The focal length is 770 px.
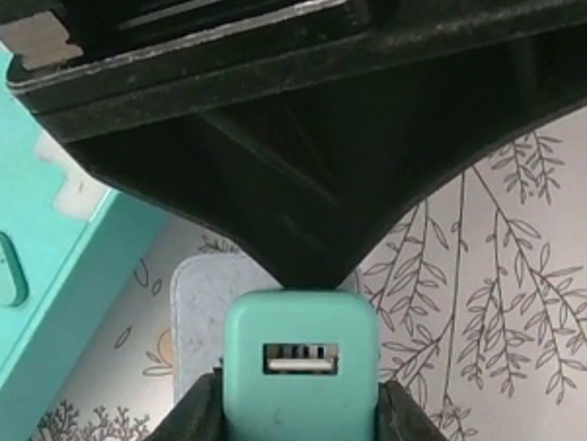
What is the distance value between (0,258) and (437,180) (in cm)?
9.3

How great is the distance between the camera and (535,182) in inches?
7.82

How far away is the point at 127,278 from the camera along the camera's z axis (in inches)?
7.29

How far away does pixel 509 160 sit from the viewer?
0.654 feet

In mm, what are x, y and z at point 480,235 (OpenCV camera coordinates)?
(49, 4, 198)

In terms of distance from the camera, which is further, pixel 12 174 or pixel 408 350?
pixel 408 350

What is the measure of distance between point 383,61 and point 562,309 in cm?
13.1

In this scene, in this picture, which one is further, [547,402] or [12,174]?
[547,402]

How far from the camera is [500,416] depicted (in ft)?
0.636

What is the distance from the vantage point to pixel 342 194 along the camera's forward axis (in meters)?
0.132

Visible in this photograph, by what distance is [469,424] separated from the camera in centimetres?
19.4

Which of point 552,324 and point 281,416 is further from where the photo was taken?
point 552,324

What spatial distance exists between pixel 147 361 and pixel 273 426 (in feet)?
0.274

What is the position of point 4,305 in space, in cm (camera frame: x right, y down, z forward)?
(-6.0, 1.8, 16.0)

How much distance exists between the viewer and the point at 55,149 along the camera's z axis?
16.0cm

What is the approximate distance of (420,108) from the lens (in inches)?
4.52

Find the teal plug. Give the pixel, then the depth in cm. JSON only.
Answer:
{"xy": [299, 360], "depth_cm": 12.5}

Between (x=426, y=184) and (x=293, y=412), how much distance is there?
4.3 cm
